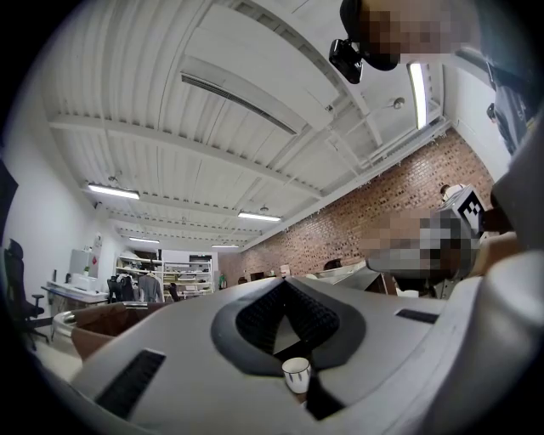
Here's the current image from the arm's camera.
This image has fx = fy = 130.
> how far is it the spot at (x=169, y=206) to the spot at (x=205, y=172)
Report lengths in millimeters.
1278
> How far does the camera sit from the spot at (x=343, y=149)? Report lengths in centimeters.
188.1
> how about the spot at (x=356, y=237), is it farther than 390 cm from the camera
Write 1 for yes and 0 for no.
0
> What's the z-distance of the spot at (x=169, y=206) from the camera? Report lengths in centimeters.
236.1
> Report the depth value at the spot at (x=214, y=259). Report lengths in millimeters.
4462
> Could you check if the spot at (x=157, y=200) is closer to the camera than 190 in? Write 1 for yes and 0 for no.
1
